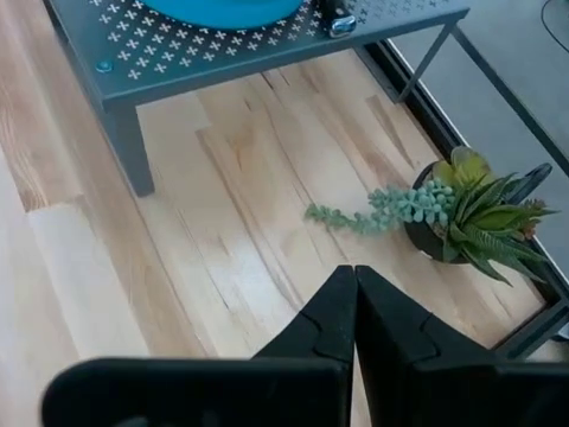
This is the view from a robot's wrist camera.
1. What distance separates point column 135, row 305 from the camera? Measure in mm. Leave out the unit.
318
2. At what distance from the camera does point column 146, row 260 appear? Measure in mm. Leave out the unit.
334
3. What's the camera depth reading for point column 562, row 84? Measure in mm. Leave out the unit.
1939
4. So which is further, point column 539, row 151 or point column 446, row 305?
point column 539, row 151
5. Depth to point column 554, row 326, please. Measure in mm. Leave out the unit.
360
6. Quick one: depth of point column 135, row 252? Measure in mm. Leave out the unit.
336
